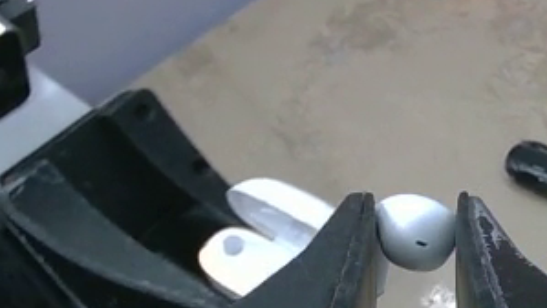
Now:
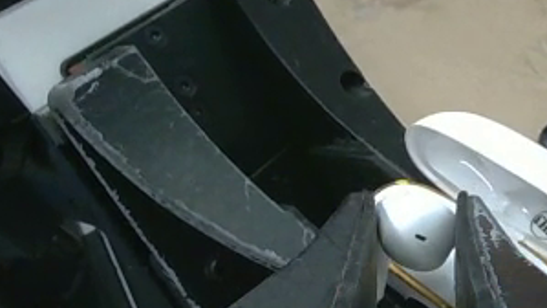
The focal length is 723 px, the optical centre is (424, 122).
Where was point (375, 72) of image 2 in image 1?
[350, 113]
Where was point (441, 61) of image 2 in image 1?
[411, 96]
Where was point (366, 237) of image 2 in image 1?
on the gripper
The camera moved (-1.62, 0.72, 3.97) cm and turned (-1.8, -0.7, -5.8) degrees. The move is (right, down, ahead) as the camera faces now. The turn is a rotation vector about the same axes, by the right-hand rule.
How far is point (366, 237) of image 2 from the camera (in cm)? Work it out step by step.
Same point in image 1: it moves with the camera, so can't triangulate
Estimated depth: about 11.6 cm
